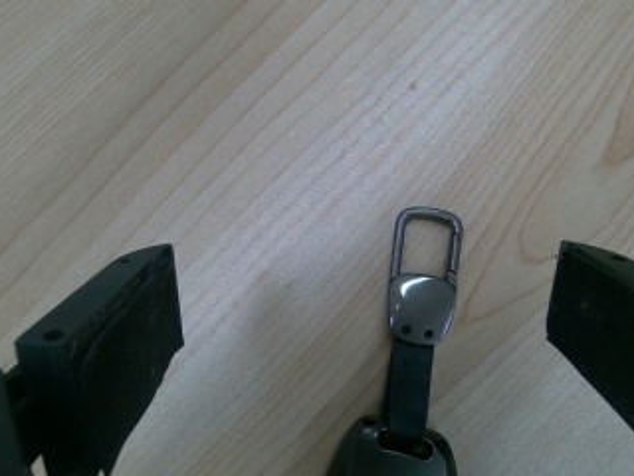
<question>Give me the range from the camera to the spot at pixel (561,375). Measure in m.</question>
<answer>0.134 m</answer>
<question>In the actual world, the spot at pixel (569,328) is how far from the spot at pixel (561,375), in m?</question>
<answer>0.056 m</answer>
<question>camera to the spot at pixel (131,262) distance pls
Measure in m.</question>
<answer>0.083 m</answer>
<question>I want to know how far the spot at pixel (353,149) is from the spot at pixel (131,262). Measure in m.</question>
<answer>0.088 m</answer>
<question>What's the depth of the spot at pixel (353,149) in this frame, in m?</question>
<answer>0.147 m</answer>
